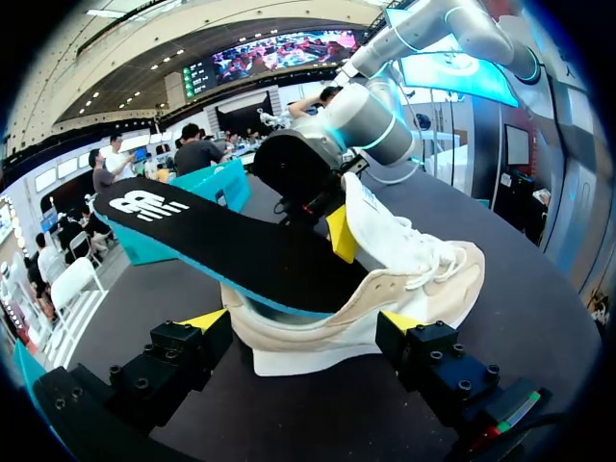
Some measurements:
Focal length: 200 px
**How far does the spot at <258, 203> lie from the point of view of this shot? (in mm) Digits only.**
600

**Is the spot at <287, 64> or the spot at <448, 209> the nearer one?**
spot at <448, 209>

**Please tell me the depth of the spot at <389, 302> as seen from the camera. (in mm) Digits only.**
136

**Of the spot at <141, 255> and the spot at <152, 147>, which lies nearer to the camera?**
spot at <141, 255>

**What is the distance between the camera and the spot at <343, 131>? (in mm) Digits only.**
298

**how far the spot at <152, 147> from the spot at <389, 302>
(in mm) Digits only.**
8111

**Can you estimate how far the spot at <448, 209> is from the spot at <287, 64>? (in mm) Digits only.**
7362

